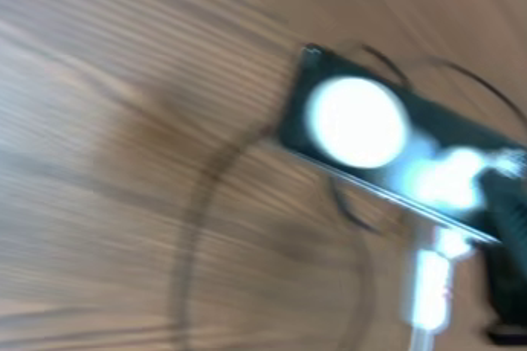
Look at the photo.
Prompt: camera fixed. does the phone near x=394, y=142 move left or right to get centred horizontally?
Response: Left.

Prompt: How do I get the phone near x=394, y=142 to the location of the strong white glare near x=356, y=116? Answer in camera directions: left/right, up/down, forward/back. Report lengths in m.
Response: Left by 0.02 m, up by 0.01 m and back by 0.00 m.

